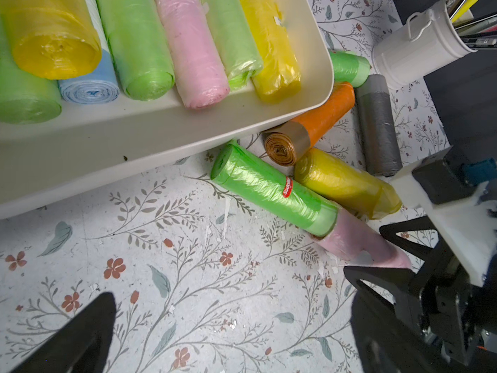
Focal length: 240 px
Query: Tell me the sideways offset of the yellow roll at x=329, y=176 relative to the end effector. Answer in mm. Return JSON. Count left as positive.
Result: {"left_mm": -114}
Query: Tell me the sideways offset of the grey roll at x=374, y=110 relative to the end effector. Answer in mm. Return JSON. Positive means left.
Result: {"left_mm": -215}
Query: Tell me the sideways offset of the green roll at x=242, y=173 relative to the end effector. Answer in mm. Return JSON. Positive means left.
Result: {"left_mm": -11}
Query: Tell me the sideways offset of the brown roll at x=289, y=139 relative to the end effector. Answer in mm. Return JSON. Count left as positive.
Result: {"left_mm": -64}
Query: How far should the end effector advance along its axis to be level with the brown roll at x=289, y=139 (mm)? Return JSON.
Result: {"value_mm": 182}
